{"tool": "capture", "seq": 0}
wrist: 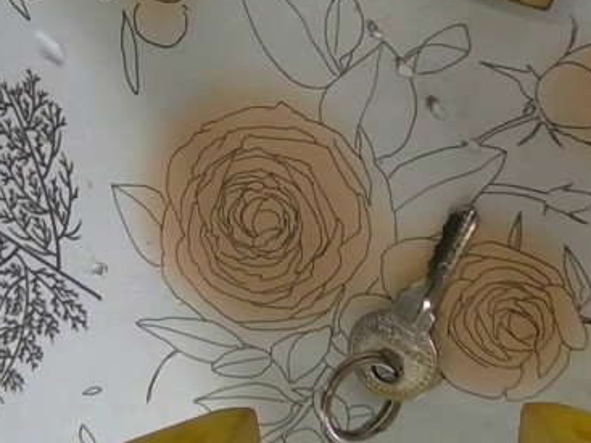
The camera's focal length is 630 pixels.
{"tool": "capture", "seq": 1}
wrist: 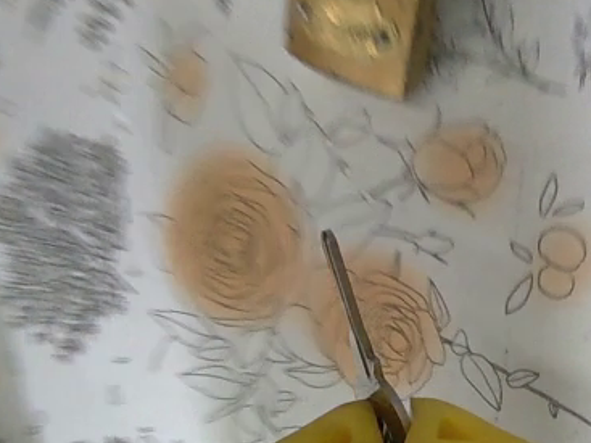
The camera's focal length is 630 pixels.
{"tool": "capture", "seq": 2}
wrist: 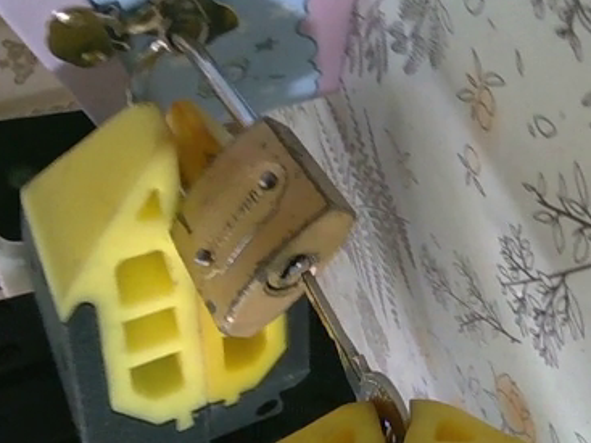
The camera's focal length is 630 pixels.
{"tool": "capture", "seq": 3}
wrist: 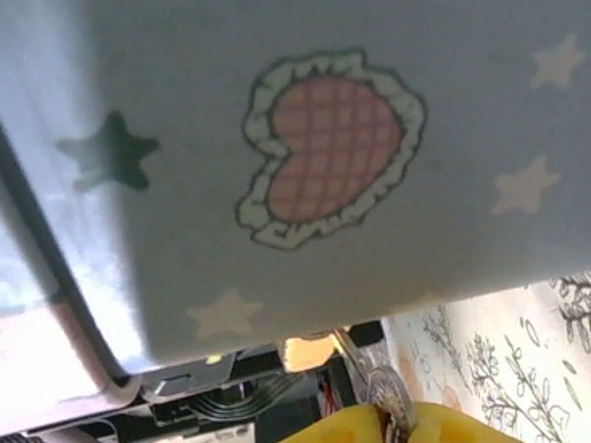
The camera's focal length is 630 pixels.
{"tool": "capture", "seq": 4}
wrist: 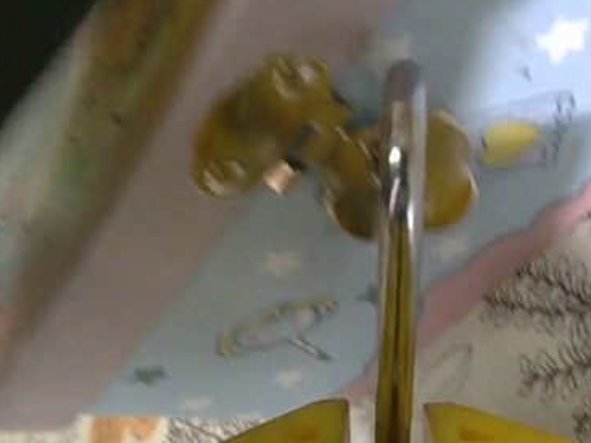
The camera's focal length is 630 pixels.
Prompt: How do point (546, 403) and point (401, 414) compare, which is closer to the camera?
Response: point (401, 414)

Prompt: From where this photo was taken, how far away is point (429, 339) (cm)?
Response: 13.0

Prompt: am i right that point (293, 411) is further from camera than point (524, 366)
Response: no

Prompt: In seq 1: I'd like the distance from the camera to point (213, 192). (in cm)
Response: 15.5

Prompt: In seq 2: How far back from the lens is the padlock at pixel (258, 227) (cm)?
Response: 11.2

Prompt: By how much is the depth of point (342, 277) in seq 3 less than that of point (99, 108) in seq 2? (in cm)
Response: 11.5

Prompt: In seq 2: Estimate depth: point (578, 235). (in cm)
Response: 8.2

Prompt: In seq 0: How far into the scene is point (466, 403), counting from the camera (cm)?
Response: 10.4

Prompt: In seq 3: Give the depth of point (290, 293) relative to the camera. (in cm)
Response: 6.2

